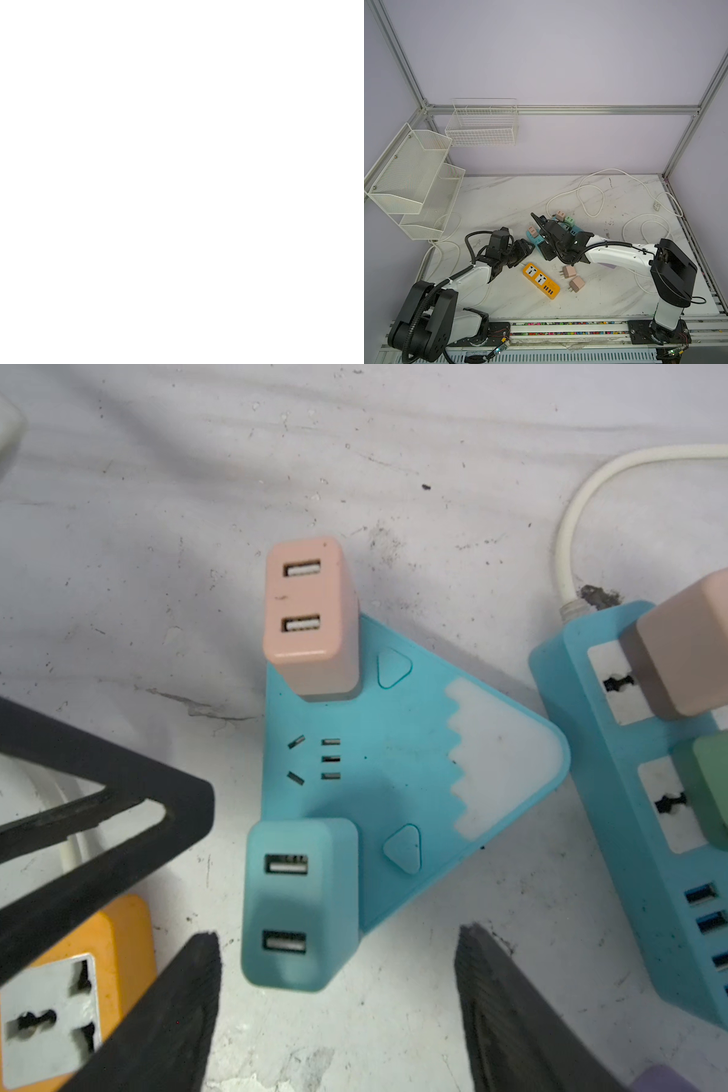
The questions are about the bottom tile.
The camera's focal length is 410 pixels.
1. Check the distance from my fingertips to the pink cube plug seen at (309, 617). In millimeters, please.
roughly 86 mm
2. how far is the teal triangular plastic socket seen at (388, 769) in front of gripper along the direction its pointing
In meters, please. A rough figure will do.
roughly 0.07 m
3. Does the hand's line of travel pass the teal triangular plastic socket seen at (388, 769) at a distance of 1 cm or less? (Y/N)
N
